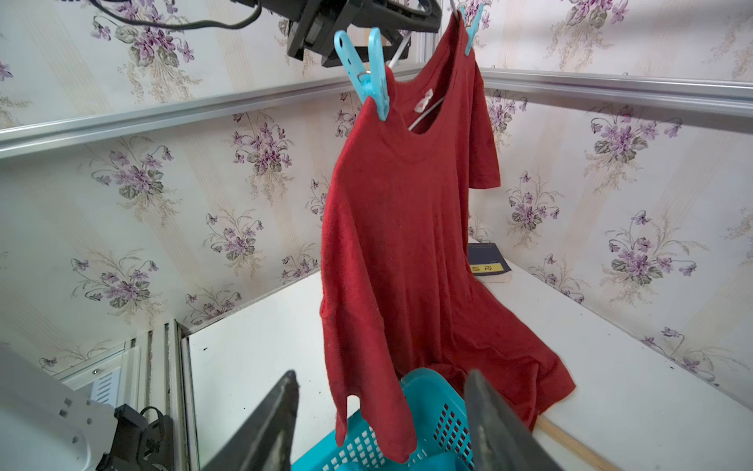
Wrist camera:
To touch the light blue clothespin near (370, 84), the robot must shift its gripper 0.008m to the left, 0.092m up and 0.129m forward.
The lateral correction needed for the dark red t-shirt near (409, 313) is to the right.
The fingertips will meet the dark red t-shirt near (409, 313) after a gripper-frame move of 0.036m to the right, 0.150m down and 0.201m forward.
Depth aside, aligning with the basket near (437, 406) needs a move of 0.076m to the right and 0.261m down.
